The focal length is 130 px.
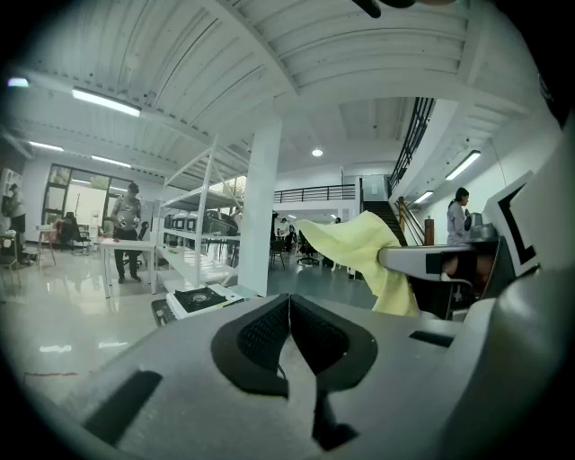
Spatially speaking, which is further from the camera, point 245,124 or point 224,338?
point 245,124

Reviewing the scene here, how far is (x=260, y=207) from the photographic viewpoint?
1.34 m

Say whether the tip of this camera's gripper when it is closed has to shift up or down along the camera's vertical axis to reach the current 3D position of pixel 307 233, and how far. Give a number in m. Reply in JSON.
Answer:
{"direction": "up", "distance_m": 0.046}

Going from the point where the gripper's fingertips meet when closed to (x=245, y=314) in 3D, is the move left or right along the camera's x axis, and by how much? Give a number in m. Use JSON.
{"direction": "left", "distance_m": 0.033}

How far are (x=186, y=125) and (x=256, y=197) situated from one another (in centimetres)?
217.9

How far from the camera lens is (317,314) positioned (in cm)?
7.5

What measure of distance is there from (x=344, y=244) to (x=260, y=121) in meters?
1.95

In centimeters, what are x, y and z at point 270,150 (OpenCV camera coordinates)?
(-18.1, -89.2, 143.3)

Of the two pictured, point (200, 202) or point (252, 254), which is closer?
point (200, 202)

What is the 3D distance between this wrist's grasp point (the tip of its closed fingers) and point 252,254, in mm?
1233

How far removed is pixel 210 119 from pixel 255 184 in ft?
5.75

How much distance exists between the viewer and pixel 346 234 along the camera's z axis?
157mm

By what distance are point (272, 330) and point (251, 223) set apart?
1291 mm

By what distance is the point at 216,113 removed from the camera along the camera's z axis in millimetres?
1655

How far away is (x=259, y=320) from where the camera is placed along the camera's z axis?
0.228 ft

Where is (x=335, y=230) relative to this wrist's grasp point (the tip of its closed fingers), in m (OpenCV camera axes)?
(0.054, -0.050, 0.055)

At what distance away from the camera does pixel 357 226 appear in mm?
159

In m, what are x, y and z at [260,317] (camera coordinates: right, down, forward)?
(-0.015, 0.053, 0.071)

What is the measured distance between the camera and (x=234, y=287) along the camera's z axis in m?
0.88

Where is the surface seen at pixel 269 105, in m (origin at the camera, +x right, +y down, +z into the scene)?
(-0.227, -1.672, 1.472)

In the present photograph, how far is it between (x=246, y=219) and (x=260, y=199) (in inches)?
9.70

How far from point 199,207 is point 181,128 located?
2007mm

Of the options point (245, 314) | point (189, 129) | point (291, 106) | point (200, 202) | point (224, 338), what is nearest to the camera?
point (224, 338)

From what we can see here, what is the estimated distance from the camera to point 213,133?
6.932 ft

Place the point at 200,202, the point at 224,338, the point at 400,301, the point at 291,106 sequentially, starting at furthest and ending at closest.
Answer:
1. the point at 291,106
2. the point at 200,202
3. the point at 400,301
4. the point at 224,338

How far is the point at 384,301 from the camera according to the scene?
0.13 metres

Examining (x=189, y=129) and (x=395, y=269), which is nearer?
(x=395, y=269)
